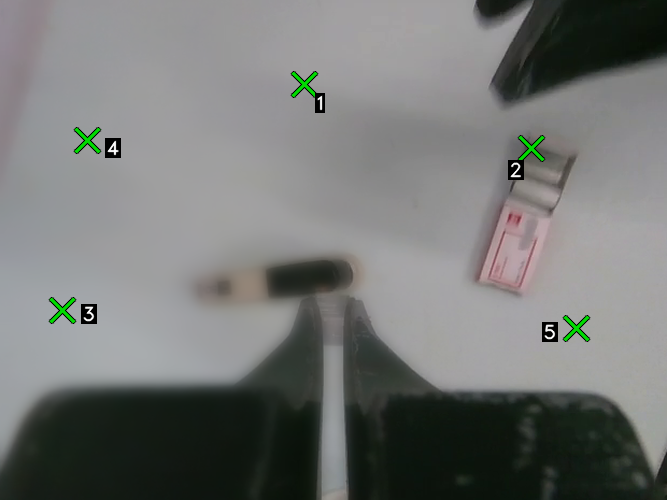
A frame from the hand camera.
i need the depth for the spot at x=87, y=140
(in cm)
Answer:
44
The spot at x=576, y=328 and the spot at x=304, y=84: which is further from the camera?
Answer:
spot at x=304, y=84
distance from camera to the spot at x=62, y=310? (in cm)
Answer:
44
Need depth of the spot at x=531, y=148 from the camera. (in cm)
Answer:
34
